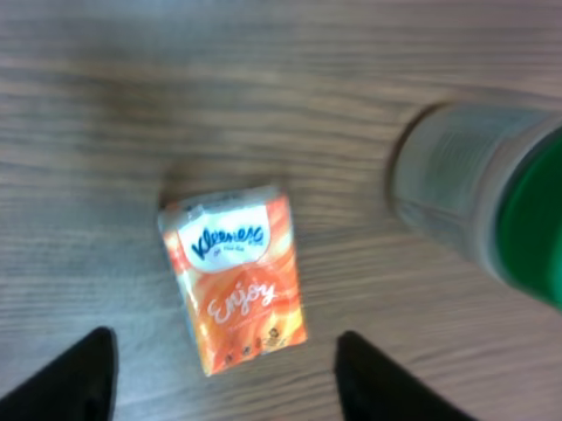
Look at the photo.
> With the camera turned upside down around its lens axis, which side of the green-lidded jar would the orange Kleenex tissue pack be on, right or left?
right
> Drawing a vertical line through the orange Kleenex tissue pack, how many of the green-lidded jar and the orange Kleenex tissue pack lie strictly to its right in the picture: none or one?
one
